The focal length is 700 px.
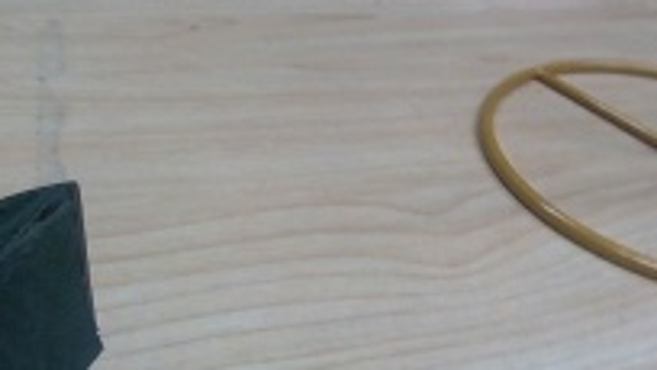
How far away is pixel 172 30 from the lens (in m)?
0.331

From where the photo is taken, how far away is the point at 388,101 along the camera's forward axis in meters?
0.292

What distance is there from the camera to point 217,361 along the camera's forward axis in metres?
0.177

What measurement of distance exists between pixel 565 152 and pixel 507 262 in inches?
2.96

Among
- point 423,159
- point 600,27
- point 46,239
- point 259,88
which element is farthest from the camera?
point 600,27

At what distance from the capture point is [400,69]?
31.7cm

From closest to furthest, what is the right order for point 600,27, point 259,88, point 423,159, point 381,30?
1. point 423,159
2. point 259,88
3. point 381,30
4. point 600,27

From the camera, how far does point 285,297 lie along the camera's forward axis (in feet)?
0.644

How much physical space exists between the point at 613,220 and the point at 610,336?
5.5cm

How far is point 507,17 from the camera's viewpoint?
379 millimetres

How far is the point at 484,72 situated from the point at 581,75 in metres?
0.048

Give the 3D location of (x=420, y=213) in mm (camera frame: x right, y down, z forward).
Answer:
(31, 10, 231)

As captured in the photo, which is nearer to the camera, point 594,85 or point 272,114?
point 272,114

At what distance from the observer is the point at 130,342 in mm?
179

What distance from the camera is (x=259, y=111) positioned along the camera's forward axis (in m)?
0.278

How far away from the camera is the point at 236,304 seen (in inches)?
7.59

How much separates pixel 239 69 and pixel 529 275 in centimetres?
15.7

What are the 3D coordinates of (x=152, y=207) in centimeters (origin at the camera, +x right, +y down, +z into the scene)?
(-5.6, 0.7, 22.5)

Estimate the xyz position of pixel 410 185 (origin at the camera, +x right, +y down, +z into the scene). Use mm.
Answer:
(29, 0, 245)

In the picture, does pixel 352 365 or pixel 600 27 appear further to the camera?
pixel 600 27

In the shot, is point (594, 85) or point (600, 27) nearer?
point (594, 85)

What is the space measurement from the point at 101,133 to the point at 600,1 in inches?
12.05

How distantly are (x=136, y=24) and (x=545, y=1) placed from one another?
0.231 meters
